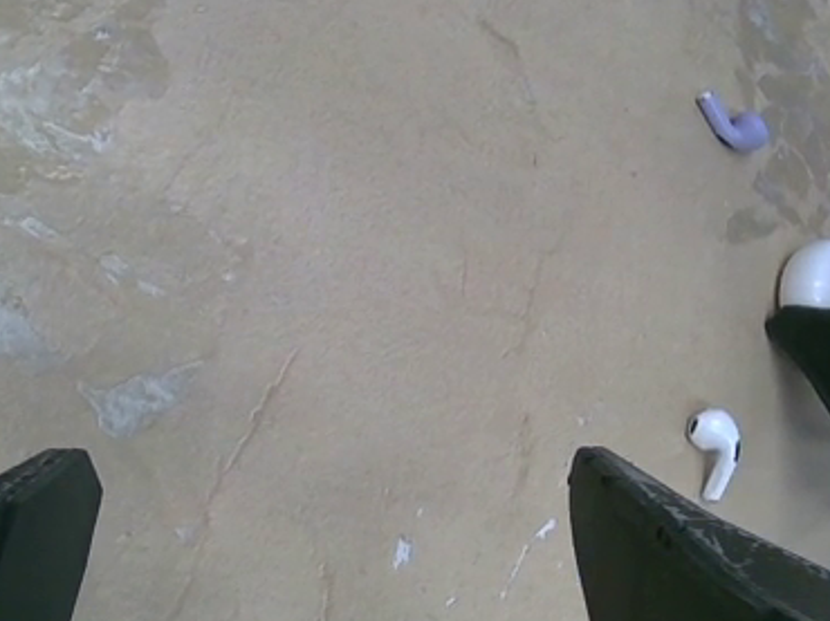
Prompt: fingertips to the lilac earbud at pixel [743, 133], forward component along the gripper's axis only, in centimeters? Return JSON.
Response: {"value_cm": 19.3}

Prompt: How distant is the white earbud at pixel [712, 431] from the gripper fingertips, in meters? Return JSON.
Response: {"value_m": 0.204}

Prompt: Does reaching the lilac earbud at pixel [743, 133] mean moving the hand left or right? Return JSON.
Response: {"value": "right"}

